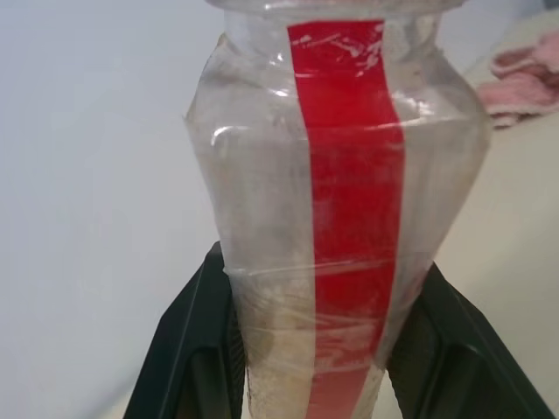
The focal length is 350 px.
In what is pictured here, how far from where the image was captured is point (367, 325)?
0.063 m

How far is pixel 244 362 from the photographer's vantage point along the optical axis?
0.072 meters

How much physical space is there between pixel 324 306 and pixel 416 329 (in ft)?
0.058

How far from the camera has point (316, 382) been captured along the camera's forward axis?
7.0cm

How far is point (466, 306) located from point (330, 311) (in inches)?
1.04

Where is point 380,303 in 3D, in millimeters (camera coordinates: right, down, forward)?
(18, 17, 61)

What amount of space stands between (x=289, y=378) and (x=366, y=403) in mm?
21

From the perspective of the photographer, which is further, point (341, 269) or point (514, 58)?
point (514, 58)

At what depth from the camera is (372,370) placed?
0.071 m

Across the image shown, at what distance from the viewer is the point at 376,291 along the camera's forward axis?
60 mm

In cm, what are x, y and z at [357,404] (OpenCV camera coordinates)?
(1.7, 4.4, 7.6)

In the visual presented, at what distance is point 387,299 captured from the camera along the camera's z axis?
6.1 centimetres

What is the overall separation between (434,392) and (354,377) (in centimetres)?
1.6

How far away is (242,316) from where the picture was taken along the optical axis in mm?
67

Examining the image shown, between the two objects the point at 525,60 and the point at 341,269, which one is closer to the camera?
the point at 341,269

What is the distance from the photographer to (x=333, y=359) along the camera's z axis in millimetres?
67

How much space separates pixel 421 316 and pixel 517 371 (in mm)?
20

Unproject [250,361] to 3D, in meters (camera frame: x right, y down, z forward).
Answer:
(-0.006, 0.032, 0.073)

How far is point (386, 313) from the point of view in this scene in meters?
0.063
